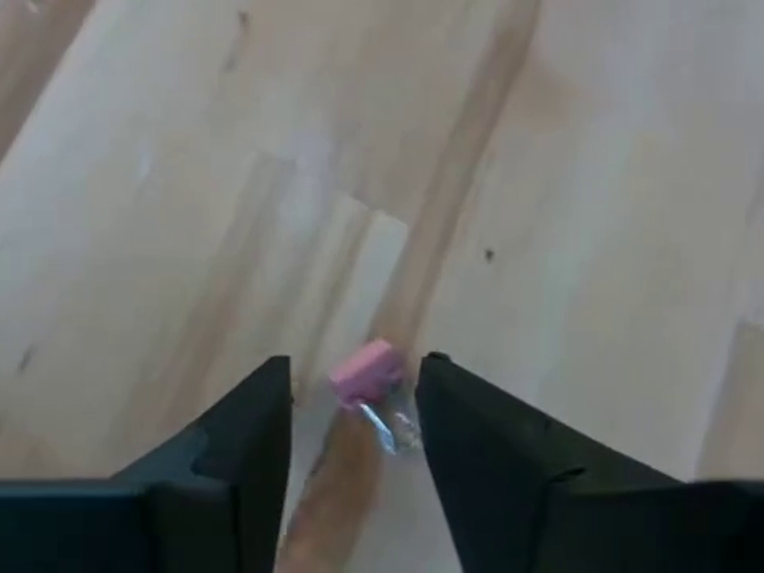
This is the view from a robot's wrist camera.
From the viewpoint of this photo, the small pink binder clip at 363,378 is 11.5 centimeters away.
